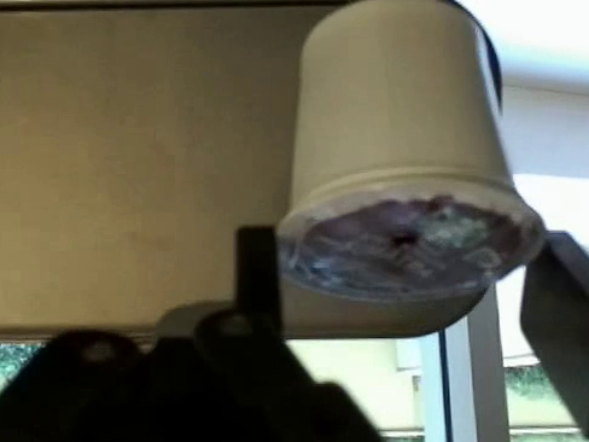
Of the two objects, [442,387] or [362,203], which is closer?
[362,203]

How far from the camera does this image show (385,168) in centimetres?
15.2

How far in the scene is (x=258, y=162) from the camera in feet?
0.917

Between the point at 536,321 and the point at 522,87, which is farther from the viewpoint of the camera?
the point at 522,87

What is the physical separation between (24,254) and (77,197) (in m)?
0.025

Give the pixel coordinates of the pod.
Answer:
(396, 93)

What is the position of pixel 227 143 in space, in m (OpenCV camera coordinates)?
(-0.021, -0.025, 0.280)

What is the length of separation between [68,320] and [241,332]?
6.58 inches

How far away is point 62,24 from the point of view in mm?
279

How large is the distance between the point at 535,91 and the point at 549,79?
0.090ft

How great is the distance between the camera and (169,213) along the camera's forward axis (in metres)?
0.278

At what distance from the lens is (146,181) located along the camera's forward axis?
27.8cm

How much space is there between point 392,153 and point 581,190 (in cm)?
100.4

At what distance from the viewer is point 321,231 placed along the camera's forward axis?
160 mm

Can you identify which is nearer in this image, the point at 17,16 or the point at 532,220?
the point at 532,220

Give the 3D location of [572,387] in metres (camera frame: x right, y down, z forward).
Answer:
(0.044, 0.027, 0.146)

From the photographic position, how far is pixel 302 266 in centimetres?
17.2

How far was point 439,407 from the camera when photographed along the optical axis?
1135 mm
